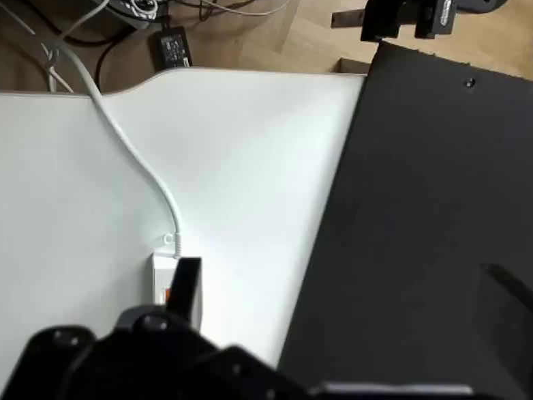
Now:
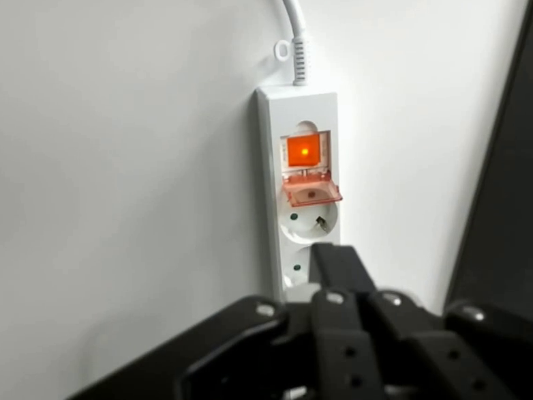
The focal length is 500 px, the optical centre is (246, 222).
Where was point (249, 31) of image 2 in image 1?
[151, 221]
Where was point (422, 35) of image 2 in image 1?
[256, 232]
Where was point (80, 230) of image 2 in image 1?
[30, 323]
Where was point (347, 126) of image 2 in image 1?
[209, 277]
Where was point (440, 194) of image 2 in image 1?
[267, 321]
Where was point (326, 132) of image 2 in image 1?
hidden
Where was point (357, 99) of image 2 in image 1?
[216, 262]
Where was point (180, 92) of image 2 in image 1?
[106, 250]
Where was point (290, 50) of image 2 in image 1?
[172, 239]
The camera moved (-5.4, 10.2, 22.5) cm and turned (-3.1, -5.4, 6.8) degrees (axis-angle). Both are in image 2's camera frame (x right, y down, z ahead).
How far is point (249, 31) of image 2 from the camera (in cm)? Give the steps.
Match in image 1: (151, 221)
Lens distortion: small
Corrected for the turn = (151, 221) rotated by (3.1, 5.4, -6.8) degrees = (198, 203)
Disparity in y = 203 - 31 = 172 px
Pixels from centre = 203 - 222 = -19 px
Depth = (focal length * move down - pixels from centre * move ahead) / disparity = (500 * 10.2 - (-19) * 22.5) / 172 = (5100 - (-427.5)) / 172 = 5527.5 / 172 = 32.1 cm
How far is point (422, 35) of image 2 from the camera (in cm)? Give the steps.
Match in image 1: (256, 232)
Lens distortion: small
Corrected for the turn = (256, 232) rotated by (3.1, 5.4, -6.8) degrees = (303, 201)
Disparity in y = 201 - 35 = 166 px
Pixels from centre = 201 - 222 = -21 px
Depth = (focal length * move down - pixels from centre * move ahead) / disparity = (500 * 10.2 - (-21) * 22.5) / 166 = (5100 - (-472.5)) / 166 = 5572.5 / 166 = 33.6 cm
